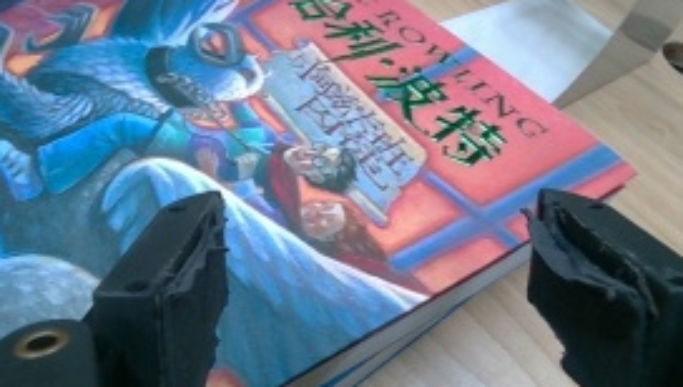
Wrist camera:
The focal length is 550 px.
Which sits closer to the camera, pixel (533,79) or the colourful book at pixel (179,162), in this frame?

The colourful book at pixel (179,162).

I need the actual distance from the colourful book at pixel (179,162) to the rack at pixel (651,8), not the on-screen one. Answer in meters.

About 0.243m.

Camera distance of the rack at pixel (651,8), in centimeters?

About 26.8cm.

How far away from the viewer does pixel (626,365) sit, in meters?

About 0.074m.

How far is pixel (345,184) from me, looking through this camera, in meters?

About 0.157m.

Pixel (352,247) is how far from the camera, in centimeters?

About 14.3cm.

